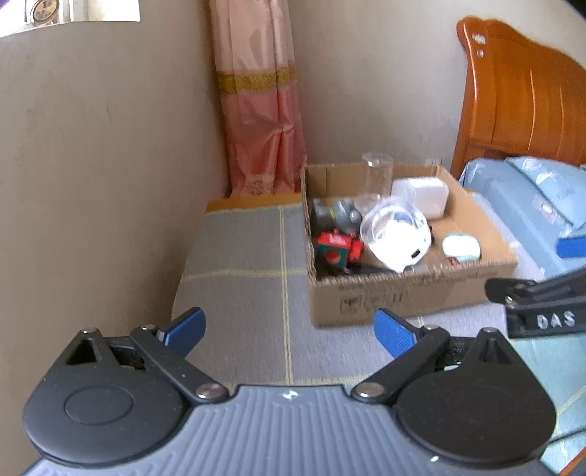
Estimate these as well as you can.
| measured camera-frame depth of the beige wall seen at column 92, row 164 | 23.5 cm |
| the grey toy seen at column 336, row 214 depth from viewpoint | 35.4 cm |
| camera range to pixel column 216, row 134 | 71.3 cm |
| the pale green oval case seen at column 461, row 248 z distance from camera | 30.8 cm |
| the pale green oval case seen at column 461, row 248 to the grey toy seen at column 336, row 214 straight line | 17.6 cm |
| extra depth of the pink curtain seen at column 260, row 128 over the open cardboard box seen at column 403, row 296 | 46.5 cm |
